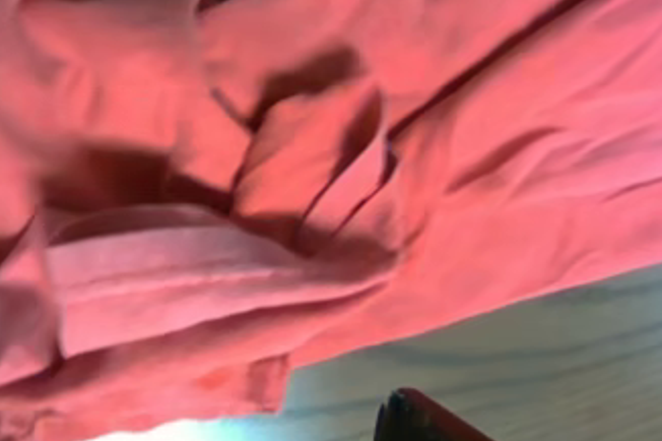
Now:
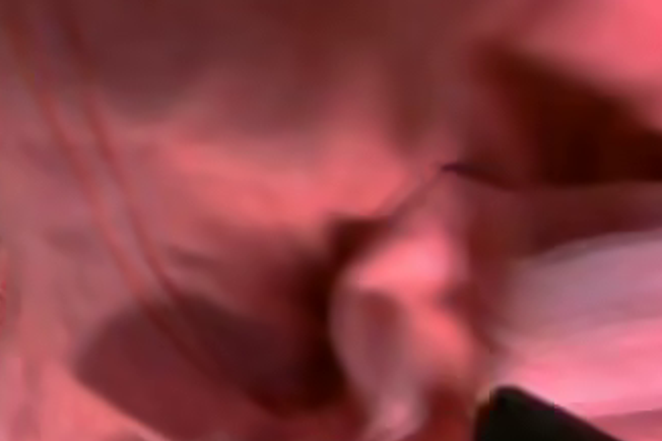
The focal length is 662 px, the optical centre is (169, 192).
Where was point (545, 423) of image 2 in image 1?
on the gripper
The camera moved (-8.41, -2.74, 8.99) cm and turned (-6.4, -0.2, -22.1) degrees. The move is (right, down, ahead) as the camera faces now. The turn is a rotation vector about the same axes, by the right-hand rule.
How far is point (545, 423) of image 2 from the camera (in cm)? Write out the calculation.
Same point in image 1: it moves with the camera, so can't triangulate
Depth by eye ≈ 8.1 cm
